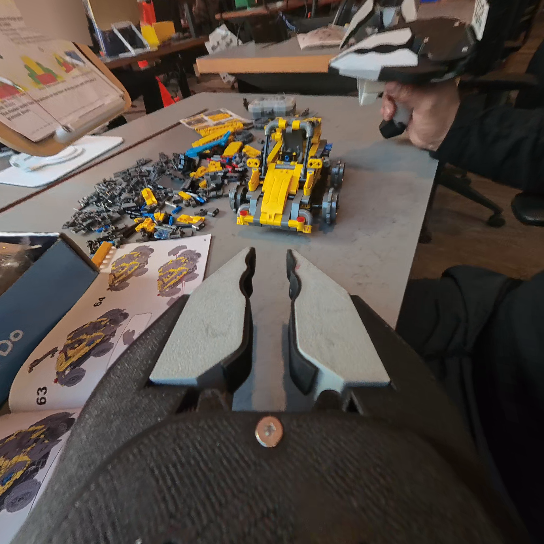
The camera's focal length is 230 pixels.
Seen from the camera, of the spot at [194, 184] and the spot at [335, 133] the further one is the spot at [335, 133].
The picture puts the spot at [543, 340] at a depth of 19.4 centimetres.
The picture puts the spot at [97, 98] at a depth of 45.2 centimetres.
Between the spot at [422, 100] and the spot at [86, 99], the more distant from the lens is the spot at [86, 99].
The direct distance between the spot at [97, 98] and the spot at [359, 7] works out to 62.6 centimetres.
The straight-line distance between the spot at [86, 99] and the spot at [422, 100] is 57.4 centimetres.
